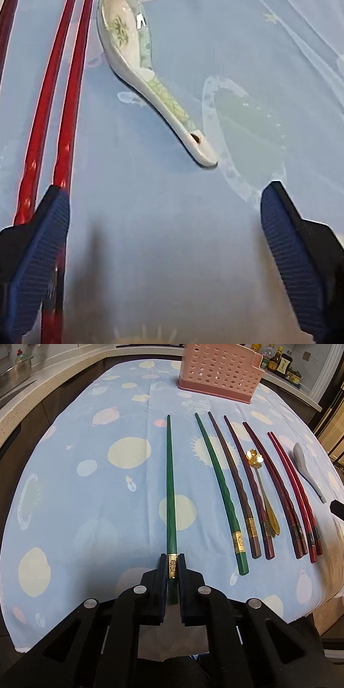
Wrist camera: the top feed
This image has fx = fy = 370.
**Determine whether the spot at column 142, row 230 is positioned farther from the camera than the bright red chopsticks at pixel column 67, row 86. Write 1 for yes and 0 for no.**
0

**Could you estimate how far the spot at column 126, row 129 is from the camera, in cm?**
The camera is 17.9 cm from the spot at column 126, row 129.

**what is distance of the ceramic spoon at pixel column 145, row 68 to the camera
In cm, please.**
The depth is 18.9 cm.

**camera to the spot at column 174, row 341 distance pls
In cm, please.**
It's about 13.7 cm away.

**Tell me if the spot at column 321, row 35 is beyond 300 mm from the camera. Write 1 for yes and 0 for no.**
0

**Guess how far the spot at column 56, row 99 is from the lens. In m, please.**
Maybe 0.189 m.

